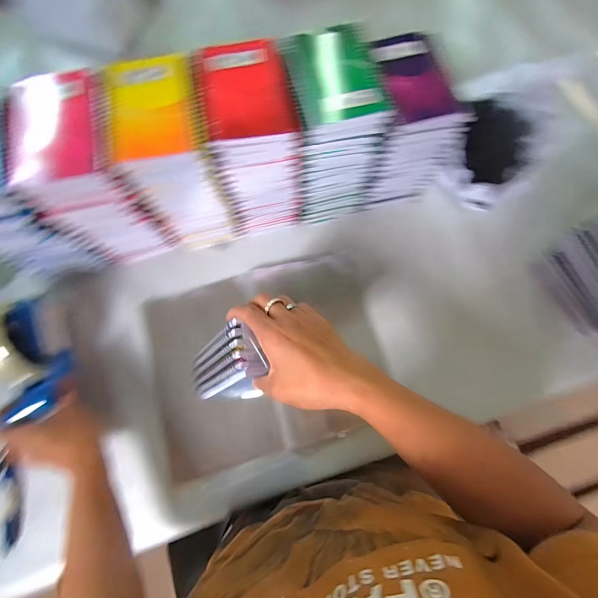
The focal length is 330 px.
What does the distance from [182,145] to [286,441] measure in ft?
1.251

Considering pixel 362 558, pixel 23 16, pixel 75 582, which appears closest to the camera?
pixel 362 558

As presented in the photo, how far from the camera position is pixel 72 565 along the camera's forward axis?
31.0 centimetres

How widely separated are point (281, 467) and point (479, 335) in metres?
0.337

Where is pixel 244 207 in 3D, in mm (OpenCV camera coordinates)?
(-75, -126, 453)

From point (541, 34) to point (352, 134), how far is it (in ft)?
1.809

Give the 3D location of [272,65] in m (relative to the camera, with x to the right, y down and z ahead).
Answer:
(-0.029, -0.257, 0.361)

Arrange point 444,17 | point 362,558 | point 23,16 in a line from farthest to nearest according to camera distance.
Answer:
point 444,17, point 23,16, point 362,558

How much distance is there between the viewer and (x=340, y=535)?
0.862 ft

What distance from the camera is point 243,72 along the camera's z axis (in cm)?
35.2

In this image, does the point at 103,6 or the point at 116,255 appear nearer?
the point at 116,255

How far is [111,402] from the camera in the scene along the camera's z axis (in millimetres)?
451

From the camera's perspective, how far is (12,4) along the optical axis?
1.849ft

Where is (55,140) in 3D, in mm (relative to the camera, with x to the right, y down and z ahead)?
(-257, -168, 347)

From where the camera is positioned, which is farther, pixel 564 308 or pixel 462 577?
pixel 564 308

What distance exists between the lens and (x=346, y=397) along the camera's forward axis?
10.18 inches

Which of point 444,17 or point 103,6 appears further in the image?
point 444,17

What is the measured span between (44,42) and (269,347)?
729mm

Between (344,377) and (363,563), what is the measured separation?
12.3 cm

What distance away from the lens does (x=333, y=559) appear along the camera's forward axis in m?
0.233

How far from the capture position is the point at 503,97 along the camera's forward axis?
482 mm

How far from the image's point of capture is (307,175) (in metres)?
0.417

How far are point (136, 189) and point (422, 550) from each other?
422 mm
